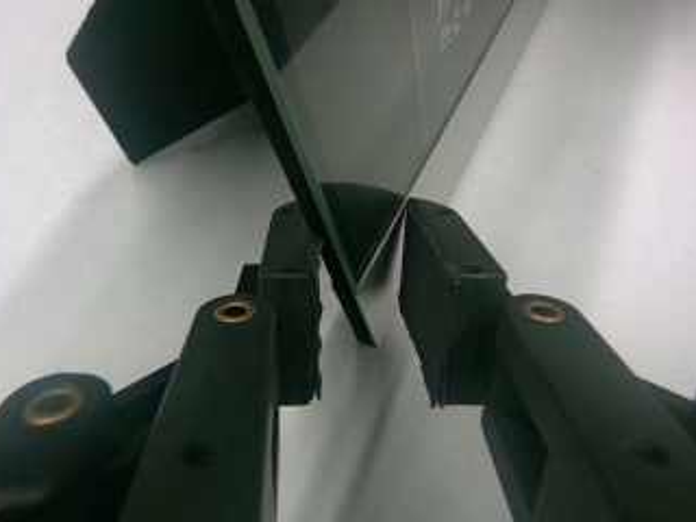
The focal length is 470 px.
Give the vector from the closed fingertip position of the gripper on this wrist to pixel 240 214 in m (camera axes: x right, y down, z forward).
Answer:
(-0.032, -0.009, 0.029)

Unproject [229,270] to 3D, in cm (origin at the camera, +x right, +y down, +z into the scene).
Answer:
(-3.2, 0.3, 12.8)

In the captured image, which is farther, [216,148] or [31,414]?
[216,148]

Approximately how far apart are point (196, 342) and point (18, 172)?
0.119 metres

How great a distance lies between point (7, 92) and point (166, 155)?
0.067 metres

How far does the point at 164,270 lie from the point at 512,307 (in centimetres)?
9.3

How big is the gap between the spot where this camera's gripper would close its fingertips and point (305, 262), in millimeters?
33

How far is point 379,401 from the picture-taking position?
11.3 cm

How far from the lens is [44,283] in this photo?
12.6 centimetres

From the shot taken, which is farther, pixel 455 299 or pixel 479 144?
pixel 479 144

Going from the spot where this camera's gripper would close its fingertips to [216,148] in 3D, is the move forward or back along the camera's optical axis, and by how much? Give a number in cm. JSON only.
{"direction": "forward", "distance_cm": 4.0}

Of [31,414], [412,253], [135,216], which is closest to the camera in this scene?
[31,414]

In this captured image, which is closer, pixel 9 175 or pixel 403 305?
pixel 403 305

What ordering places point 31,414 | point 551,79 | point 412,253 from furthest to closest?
point 551,79 → point 412,253 → point 31,414

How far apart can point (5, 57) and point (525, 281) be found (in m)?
0.193

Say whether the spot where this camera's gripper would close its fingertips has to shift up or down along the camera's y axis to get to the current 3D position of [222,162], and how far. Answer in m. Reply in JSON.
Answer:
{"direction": "up", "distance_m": 0.026}

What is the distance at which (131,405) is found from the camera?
0.061 metres

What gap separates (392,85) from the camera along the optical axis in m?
0.083

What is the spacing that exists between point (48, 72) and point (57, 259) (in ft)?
0.258

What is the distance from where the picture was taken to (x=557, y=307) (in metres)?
0.074

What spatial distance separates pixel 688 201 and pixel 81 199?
0.179m

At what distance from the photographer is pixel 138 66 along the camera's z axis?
0.122 m

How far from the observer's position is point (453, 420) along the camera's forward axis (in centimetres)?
11.1

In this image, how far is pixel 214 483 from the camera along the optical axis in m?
0.045

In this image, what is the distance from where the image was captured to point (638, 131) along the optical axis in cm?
15.2

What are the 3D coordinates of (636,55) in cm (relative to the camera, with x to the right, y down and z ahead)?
(10.1, -7.2, 16.8)

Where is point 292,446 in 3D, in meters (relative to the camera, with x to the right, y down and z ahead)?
(-0.013, 0.043, 0.108)
